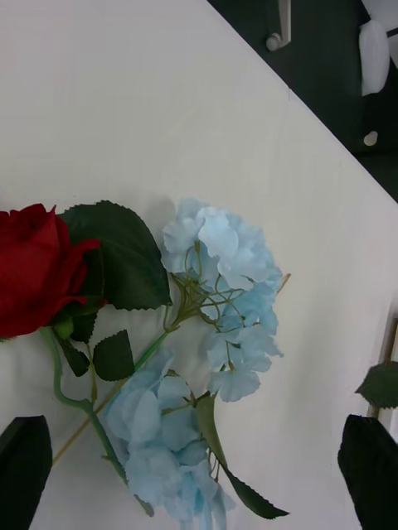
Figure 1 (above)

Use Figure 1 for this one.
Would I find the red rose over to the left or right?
left
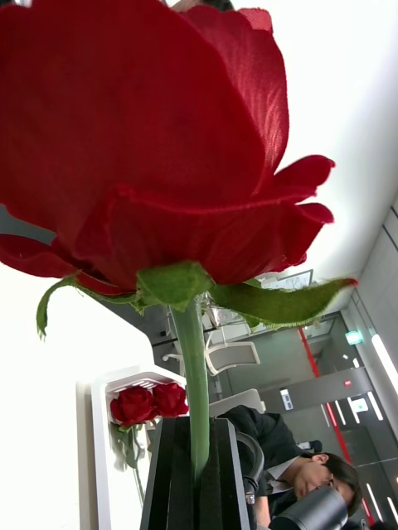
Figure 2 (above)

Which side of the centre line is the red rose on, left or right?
left
